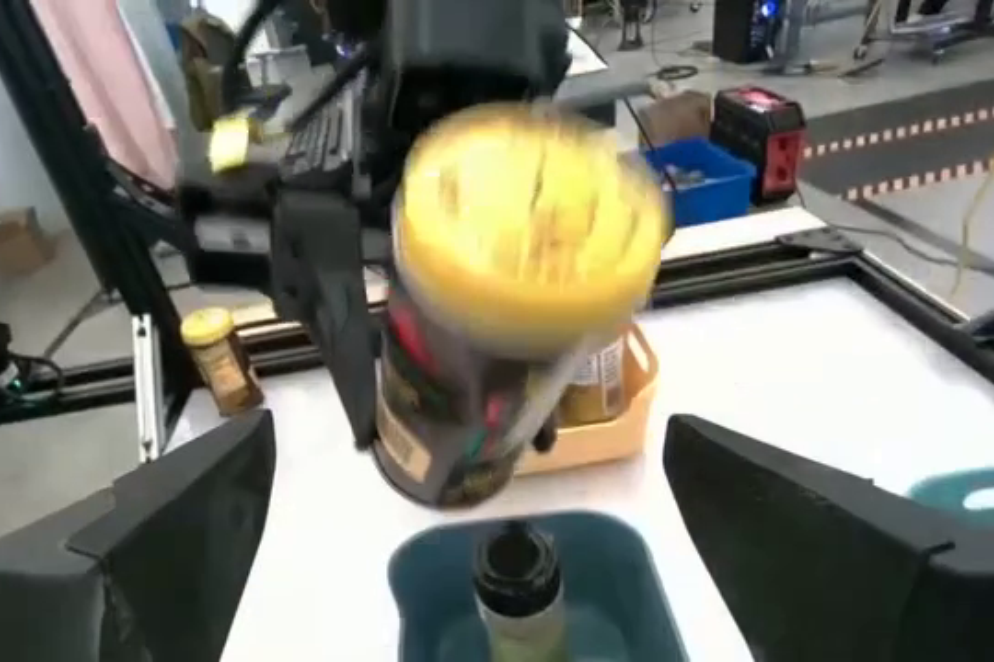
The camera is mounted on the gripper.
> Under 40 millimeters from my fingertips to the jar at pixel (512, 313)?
Yep.
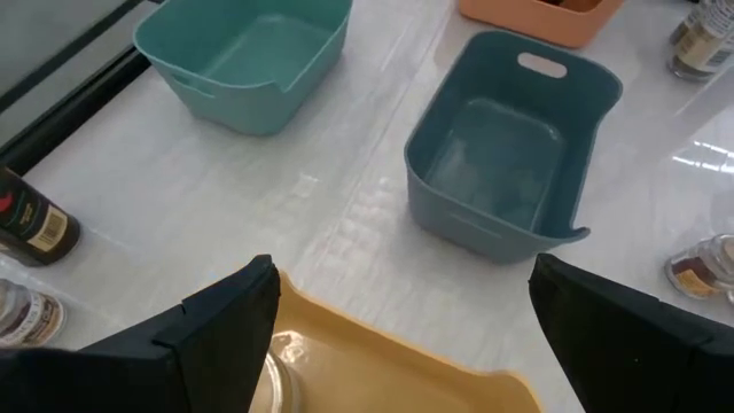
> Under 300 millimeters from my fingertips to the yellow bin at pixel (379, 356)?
Yep.
